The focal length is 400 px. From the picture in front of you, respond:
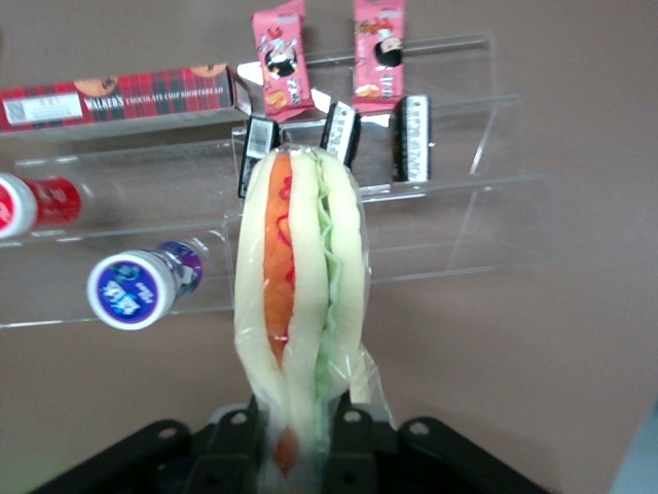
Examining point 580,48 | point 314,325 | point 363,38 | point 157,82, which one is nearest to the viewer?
point 314,325

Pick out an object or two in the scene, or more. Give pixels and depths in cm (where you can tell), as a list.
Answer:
- sandwich (297,297): 13.3 cm
- clear acrylic shelf (412,221)

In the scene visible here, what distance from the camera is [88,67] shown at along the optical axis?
47.5 cm

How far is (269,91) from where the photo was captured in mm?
411

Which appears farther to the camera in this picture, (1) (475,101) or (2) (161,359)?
(2) (161,359)

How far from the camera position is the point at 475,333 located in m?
0.508

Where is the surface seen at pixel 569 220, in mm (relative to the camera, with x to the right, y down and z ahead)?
(291, -33, 485)

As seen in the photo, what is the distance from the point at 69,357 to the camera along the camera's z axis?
0.526m

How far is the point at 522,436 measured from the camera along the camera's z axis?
1.724 ft

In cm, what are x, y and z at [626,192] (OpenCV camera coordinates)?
(35.8, -6.7, 47.9)

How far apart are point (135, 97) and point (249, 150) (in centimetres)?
13.0

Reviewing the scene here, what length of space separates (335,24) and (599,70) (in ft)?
1.034

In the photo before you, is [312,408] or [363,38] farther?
[363,38]

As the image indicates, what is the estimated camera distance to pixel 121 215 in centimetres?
48.8

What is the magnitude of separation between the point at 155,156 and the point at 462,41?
389mm

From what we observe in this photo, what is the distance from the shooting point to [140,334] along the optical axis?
52.0 cm

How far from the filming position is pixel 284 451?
0.371 ft

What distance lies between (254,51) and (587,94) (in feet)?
1.307
